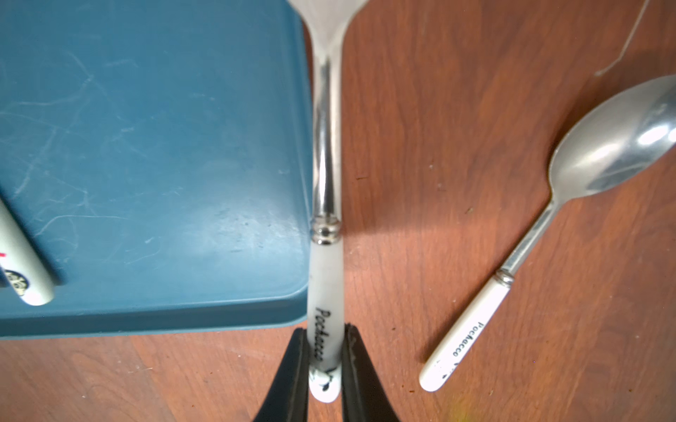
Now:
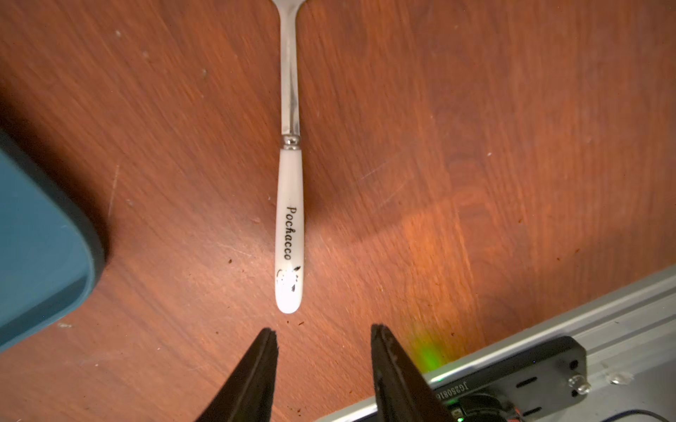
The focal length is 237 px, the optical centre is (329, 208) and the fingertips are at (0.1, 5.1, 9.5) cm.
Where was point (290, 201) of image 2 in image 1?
[482, 318]
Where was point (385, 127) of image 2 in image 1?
[572, 290]
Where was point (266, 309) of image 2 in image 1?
[393, 372]
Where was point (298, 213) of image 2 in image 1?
[481, 328]
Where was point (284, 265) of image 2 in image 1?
[446, 358]
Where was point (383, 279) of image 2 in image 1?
[497, 386]
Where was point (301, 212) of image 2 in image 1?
[483, 327]
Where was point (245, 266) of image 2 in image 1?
[401, 337]
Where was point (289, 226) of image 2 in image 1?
[471, 334]
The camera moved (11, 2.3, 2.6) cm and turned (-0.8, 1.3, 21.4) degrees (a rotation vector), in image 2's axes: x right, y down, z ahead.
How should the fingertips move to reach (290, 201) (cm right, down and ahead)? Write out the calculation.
Same point in image 1: (482, 318)
Lens distortion: small
Without the rotation = (482, 318) rotated by (0.8, -1.3, -21.4) degrees = (502, 251)
Parallax in x = 502 - 290 = 212 px
Pixels from centre = 502 - 329 = 173 px
Depth = (focal length × move right - pixels from centre × move ahead) / parallax = (237 × 11 - 173 × 2.6) / 212 = (2607 - 449.8) / 212 = 2157.2 / 212 = 10.2 cm
Right of the camera = (x - centre x) × depth / focal length = (290 - 329) × 10.2 / 237 = -1.7 cm
Down from the camera = (y - centre y) × depth / focal length = (201 - 208) × 10.2 / 237 = -0.3 cm
From the fingertips = (right, down, depth) - fingertips = (-1.7, -0.3, 10.2) - (0.1, 5.1, 9.5) = (-1.8, -5.4, 0.7) cm
Between the fingers? no
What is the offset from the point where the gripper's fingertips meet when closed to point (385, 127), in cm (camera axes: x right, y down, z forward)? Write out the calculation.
Same point in image 1: (572, 290)
Lens distortion: small
Without the rotation = (572, 290) rotated by (0.8, -1.3, -21.4) degrees = (573, 194)
Parallax in x = 573 - 385 = 188 px
Pixels from centre = 573 - 329 = 244 px
Depth = (focal length × move right - pixels from centre × move ahead) / parallax = (237 × 11 - 244 × 2.6) / 188 = (2607 - 634.4) / 188 = 1972.6 / 188 = 10.5 cm
Right of the camera ≈ 2.5 cm
Down from the camera ≈ -3.3 cm
From the fingertips = (right, down, depth) - fingertips = (2.5, -3.3, 10.5) - (0.1, 5.1, 9.5) = (2.4, -8.4, 1.0) cm
Between the fingers? no
